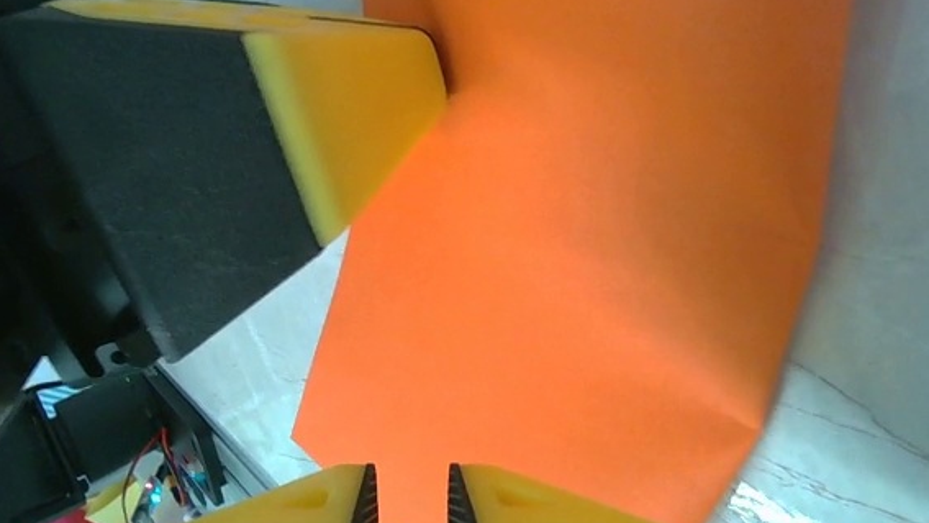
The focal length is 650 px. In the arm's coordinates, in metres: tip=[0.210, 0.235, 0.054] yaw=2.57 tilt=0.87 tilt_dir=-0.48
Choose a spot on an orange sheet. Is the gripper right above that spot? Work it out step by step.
Orange sheet: pixel (570, 287)
Going straight down, the gripper lands at: (603, 359)
Error right in the picture ≈ -0.008 m
Error up in the picture ≈ 0.011 m
Picture right, in the arm's axes = (cos(yaw), sin(yaw)) = (cos(2.57), sin(2.57)) = (-0.841, 0.541)
Picture up, in the arm's axes = (-sin(yaw), cos(yaw)) = (-0.541, -0.841)
Move = error right · picture right + error up · picture up = -0.008 · (-0.841, 0.541) + 0.011 · (-0.541, -0.841) = (0.001, -0.014) m
Goal = tip + move = (0.210, 0.235) + (0.001, -0.014) = (0.211, 0.221) m
Distance to move = √(0.001² + (-0.014)²) = 0.014 m
Lined up (within 0.02 m)? 0.014 < 0.02, so yes
